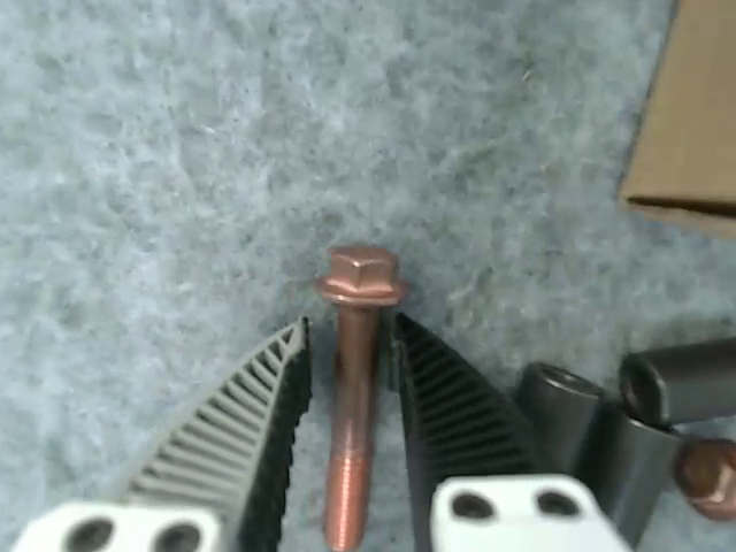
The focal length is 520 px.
Please compute the straight-line distance between the surface at x=352, y=504 and the copper hex-head bolt @ x=354, y=380. Tell me briefly.
About 0.030 meters, straight-line.
Guess how far the copper hex-head bolt @ x=354, y=380 is from the lens. Tell me briefly.
The copper hex-head bolt @ x=354, y=380 sits about 0.112 meters away.
Find the depth of the surface at x=201, y=326. Tell me briefly.
Looks like 0.119 meters.
How far does the surface at x=160, y=324 lie from the point of view of this shot? Tell me briefly.
Estimated at 0.118 meters.
